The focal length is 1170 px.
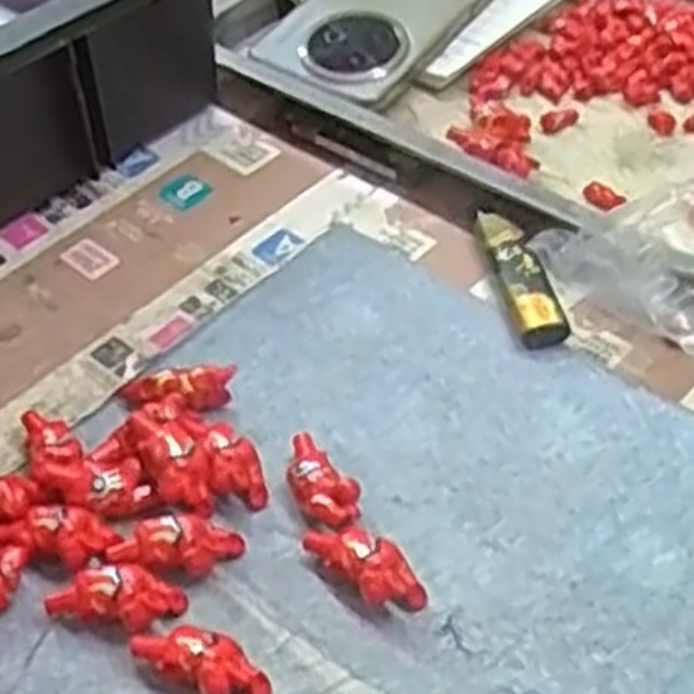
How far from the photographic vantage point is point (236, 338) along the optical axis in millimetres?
454

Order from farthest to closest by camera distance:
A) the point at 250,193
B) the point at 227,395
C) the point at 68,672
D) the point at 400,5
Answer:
the point at 400,5, the point at 250,193, the point at 227,395, the point at 68,672

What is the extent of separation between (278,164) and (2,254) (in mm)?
128

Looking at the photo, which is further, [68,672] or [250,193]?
[250,193]

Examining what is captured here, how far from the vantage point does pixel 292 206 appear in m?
0.511

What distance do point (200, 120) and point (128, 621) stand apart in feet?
0.881

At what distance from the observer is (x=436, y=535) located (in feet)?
1.282

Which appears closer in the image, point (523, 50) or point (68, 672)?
point (68, 672)

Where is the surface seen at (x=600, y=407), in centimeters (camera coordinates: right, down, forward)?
(9.2, 2.2, 42.2)

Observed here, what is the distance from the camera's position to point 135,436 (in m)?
0.401

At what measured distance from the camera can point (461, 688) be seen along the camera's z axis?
0.350m

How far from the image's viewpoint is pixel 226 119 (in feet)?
1.803

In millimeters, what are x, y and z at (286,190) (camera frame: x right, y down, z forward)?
(-27, -70, 520)

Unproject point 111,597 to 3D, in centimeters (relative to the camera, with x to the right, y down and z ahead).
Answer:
(-7.3, 7.8, 36.5)

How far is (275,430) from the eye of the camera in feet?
1.384

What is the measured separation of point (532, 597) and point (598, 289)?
0.455 ft

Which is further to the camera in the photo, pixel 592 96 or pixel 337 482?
pixel 592 96

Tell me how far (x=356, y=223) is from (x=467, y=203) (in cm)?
4.8

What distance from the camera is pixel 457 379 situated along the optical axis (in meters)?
0.437

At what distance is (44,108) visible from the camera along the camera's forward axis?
1.538 feet

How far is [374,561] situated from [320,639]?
0.097 ft

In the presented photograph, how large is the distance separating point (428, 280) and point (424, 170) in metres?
0.058

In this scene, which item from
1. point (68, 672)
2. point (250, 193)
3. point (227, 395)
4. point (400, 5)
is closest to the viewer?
point (68, 672)
